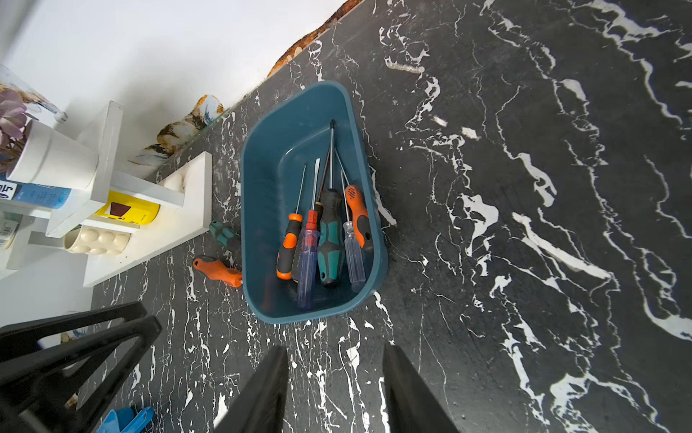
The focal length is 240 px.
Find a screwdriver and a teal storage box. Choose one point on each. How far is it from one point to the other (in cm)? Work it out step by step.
Screwdriver: pixel (287, 250), depth ≈ 30.5 cm
Teal storage box: pixel (287, 140), depth ≈ 35.5 cm
Gap in the image plane ≈ 14.4 cm
Depth gap = 35.5 − 30.5 = 5.0 cm
Distance = √(gap in the image plane² + depth gap²) = √(14.4² + 5.0²) = 15.2 cm
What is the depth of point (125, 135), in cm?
53.7
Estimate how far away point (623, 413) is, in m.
0.17
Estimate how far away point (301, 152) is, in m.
0.36
